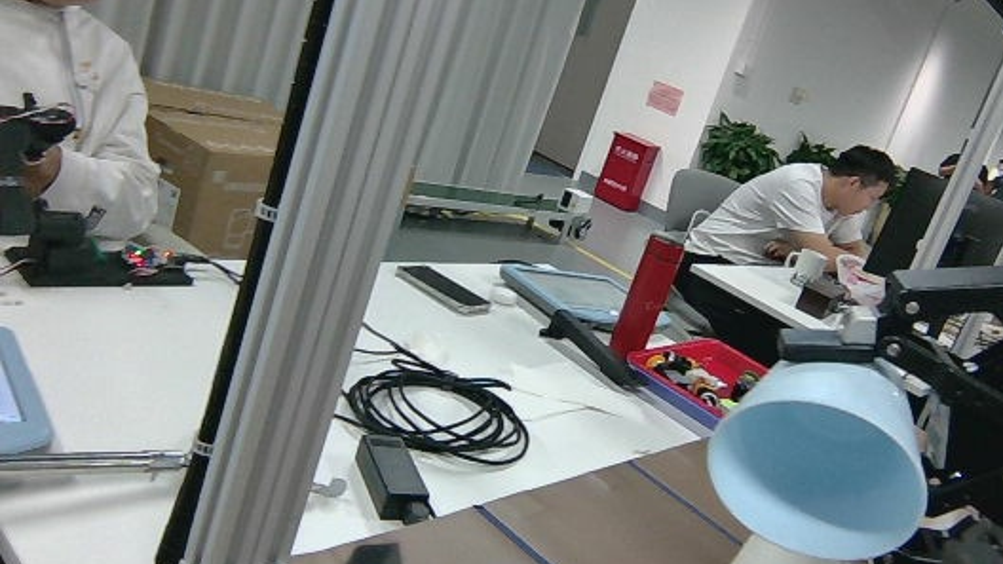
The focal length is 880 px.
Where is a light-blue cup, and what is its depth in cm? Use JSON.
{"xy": [817, 456], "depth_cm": 41.1}
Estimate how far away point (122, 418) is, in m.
0.848
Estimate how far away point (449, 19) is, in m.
0.502
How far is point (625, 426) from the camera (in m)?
1.256
